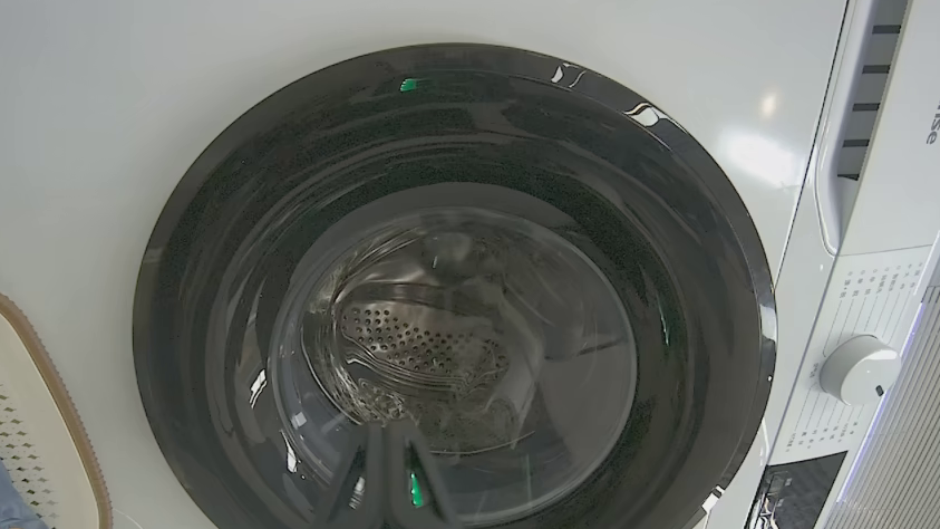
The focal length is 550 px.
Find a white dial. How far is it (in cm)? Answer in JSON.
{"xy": [858, 368], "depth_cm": 39.0}
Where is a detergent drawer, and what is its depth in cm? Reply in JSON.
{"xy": [871, 97], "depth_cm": 31.0}
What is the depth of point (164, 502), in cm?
53.0
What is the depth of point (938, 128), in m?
0.316
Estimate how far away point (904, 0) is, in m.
0.284
